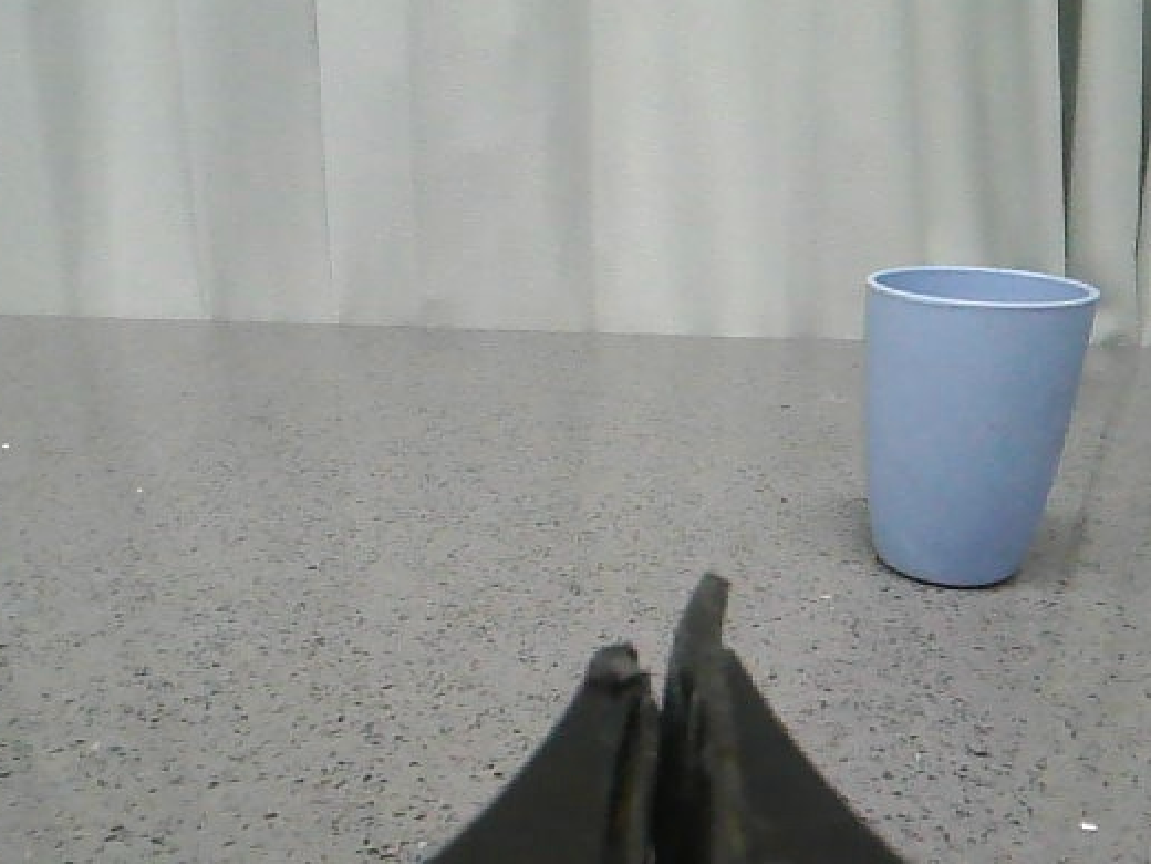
(1) How wide do my fingers need to spread to hold the blue cup?
A) 0.04 m
B) 0.07 m
C) 0.12 m
D) 0.02 m
Solution: B
(2) I need the length of the blue cup.
A) 0.25 m
B) 0.12 m
Solution: B
(3) Estimate how far from the lens the blue cup is.
A) 0.17 m
B) 0.36 m
C) 1.62 m
D) 0.77 m
Solution: B
